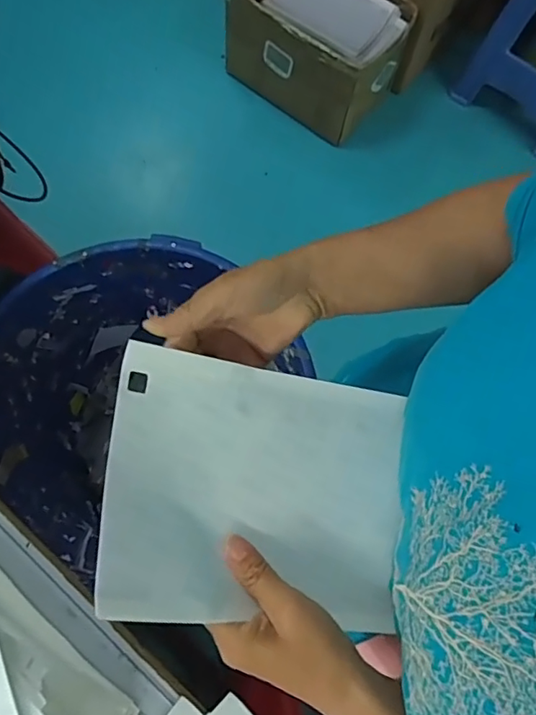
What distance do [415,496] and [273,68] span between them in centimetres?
141.9

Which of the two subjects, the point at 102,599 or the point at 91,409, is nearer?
the point at 102,599

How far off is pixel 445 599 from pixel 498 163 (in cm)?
157.2

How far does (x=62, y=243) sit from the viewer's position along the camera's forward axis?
1757 mm

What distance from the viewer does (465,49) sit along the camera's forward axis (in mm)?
1524

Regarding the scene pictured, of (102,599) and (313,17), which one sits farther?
(313,17)

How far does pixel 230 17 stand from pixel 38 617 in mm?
1482

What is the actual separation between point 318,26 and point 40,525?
1369 millimetres

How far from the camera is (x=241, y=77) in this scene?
1577mm

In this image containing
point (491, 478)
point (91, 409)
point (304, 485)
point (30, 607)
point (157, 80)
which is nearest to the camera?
point (491, 478)

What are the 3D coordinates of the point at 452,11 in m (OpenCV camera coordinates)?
(0.465, -0.875, 1.413)

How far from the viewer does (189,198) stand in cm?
174.3

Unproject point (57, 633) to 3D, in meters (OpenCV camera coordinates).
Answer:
(-0.205, 0.268, 0.501)

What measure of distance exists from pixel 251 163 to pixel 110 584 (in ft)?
5.01

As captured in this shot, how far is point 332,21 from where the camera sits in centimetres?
143.4

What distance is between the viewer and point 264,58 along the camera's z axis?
1451 millimetres

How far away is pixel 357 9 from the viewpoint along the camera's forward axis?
1.43 meters

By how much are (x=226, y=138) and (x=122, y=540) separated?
1.54 m

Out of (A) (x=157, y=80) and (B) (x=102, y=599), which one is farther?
(A) (x=157, y=80)

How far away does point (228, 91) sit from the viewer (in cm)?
160.6

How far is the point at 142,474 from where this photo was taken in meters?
0.33

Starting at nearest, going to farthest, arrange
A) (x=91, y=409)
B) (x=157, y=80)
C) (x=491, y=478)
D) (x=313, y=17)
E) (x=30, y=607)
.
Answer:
(x=491, y=478) < (x=30, y=607) < (x=91, y=409) < (x=313, y=17) < (x=157, y=80)

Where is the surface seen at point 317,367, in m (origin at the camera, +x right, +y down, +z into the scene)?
(0.069, 0.016, 0.764)
